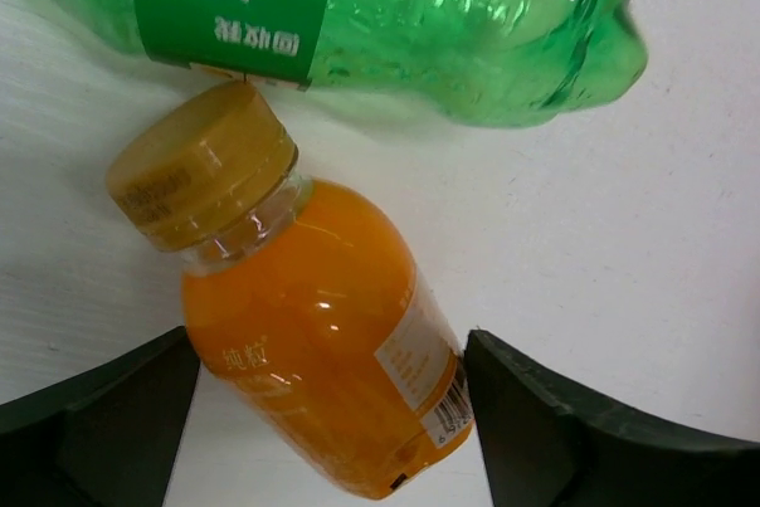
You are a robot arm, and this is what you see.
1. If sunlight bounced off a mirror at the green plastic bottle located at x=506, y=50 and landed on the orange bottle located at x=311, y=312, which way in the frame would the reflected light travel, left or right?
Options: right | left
left
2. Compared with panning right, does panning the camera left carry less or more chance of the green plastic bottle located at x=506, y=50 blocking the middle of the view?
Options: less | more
less
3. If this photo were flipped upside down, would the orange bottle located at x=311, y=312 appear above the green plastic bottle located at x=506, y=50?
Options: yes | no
yes
